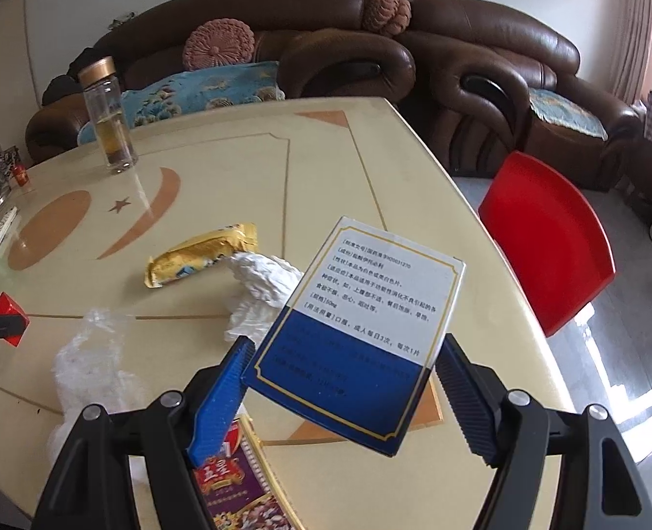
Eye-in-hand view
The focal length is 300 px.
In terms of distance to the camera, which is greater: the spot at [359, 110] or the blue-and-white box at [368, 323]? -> spot at [359, 110]
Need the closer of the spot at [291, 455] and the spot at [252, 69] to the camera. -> spot at [291, 455]
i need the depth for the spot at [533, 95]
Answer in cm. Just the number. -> 100.0
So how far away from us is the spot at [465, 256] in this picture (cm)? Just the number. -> 26.5
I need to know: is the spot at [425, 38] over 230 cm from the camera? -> Nope
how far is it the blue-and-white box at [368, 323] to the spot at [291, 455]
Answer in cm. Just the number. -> 11.2
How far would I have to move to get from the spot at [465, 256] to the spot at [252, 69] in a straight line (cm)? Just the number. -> 118.1
